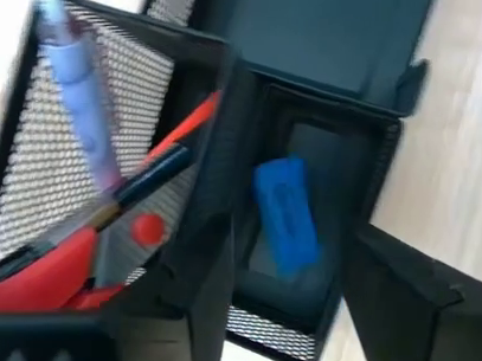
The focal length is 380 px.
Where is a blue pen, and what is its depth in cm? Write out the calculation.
Pixel: (66, 40)
Edge pixels: (61, 88), (98, 73)
Size in the image = sqrt((98 - 61)^2 + (88 - 73)^2) = 40 px
Real size: about 1.1 cm
Depth = focal length * real size / size in the image = 380 * 1.1 / 40 = 10.5 cm
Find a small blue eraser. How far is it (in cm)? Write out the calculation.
Pixel: (280, 175)
Edge pixels: (276, 160), (296, 271)
Size in the image = sqrt((296 - 276)^2 + (271 - 160)^2) = 113 px
Real size: about 5.2 cm
Depth = focal length * real size / size in the image = 380 * 5.2 / 113 = 17.5 cm
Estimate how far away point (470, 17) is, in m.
0.166
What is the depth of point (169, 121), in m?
0.193
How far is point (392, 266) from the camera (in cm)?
7.1
